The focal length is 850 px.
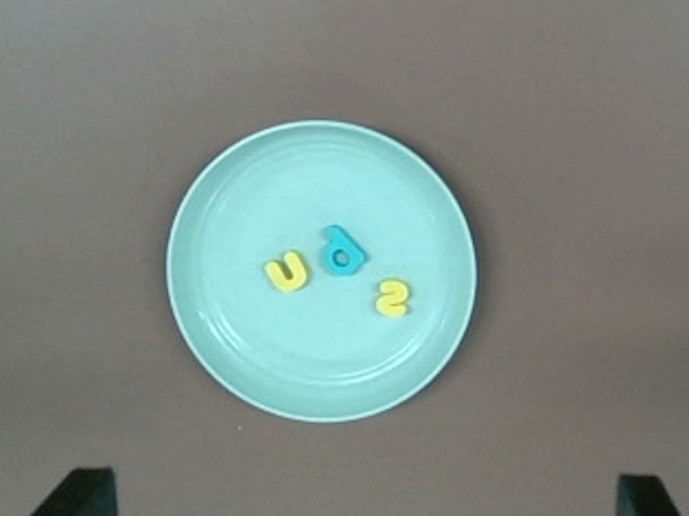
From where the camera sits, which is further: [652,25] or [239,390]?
[239,390]

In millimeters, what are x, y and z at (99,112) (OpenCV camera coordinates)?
(-160, -97, 571)

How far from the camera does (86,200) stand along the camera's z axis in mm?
585

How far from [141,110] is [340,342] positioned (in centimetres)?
20.2

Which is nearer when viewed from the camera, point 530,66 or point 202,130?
point 530,66

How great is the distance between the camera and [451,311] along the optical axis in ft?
1.818

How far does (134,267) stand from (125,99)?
11.4cm

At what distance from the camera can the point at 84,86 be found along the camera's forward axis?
56.8 centimetres

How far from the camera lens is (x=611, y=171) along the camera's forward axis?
1.762 feet

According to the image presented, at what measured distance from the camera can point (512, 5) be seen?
1.709 ft

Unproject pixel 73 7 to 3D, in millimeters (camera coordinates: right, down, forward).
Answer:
(-175, -164, 556)

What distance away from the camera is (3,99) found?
57.7cm

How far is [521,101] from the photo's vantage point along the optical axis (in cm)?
53.4

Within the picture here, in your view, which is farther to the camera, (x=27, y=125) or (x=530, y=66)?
(x=27, y=125)

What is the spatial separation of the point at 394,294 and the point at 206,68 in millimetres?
192

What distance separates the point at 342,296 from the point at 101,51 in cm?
22.5

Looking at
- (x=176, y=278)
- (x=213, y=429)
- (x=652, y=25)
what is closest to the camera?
(x=652, y=25)

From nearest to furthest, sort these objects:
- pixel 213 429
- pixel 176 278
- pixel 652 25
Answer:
pixel 652 25 → pixel 176 278 → pixel 213 429

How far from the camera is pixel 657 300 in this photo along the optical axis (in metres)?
0.553

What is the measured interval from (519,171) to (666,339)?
152mm

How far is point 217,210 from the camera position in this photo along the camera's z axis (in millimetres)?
563

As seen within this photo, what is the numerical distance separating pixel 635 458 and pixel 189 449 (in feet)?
1.018

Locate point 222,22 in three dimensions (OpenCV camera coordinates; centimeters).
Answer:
(-7.8, -15.3, 54.7)
